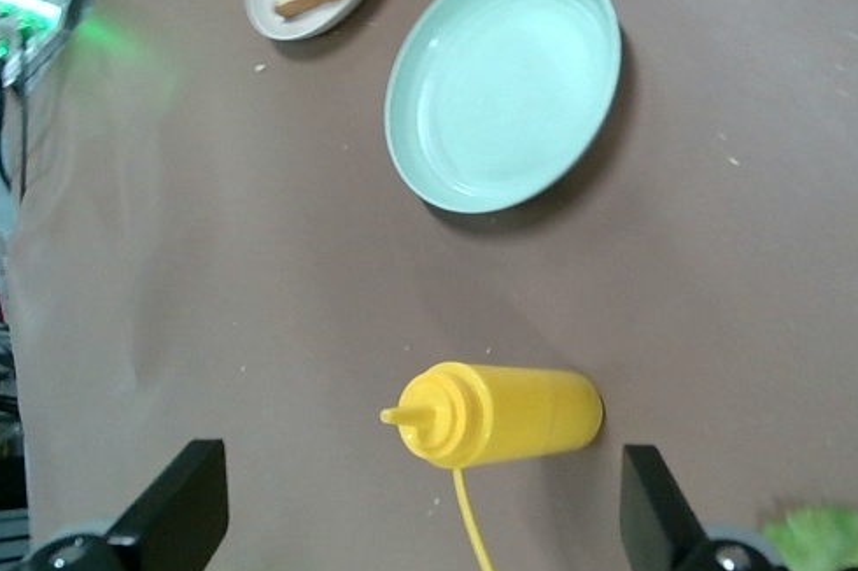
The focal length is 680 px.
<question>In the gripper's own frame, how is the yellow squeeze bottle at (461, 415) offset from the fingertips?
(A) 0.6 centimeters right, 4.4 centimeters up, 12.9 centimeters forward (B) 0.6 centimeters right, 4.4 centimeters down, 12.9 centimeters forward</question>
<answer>(B) 0.6 centimeters right, 4.4 centimeters down, 12.9 centimeters forward</answer>
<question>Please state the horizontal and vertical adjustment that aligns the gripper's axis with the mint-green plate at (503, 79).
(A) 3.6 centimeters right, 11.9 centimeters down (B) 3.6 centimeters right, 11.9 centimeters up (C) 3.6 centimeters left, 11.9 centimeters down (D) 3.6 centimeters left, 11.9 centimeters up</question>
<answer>(B) 3.6 centimeters right, 11.9 centimeters up</answer>
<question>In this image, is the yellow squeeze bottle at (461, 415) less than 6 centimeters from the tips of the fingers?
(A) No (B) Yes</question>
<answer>(A) No</answer>
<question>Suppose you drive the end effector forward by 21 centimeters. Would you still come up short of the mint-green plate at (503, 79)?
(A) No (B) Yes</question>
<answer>(B) Yes</answer>
